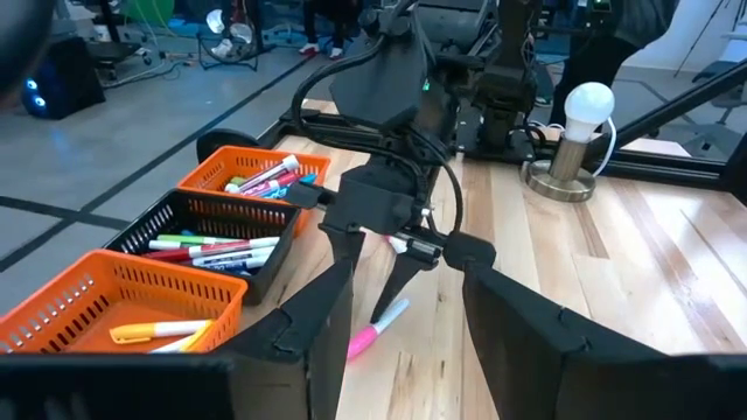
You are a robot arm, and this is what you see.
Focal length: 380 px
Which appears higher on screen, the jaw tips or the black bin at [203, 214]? The black bin at [203, 214].
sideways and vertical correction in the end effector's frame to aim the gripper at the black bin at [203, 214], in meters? 0.21 meters left, then 0.09 meters down.
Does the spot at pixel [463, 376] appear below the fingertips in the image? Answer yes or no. Yes.
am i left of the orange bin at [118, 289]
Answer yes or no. No.
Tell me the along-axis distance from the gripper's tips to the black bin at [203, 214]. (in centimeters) 30 centimeters.
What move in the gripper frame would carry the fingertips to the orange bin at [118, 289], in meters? 0.25 meters left, then 0.13 meters down, then 0.20 meters forward.
